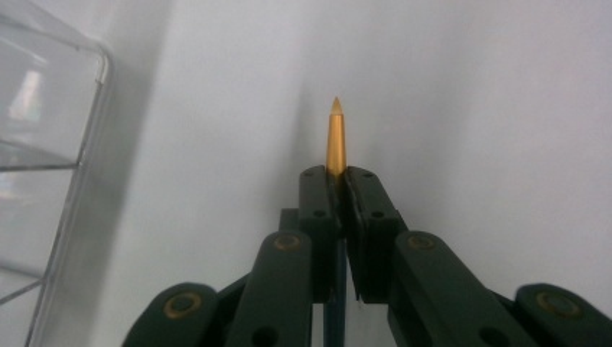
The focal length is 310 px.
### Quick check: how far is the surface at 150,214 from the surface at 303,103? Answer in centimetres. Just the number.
6.9

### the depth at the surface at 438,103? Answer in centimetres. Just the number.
11.9

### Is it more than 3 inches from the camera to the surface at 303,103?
yes

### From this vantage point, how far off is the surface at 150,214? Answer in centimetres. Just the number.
11.3

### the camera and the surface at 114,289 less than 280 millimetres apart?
yes

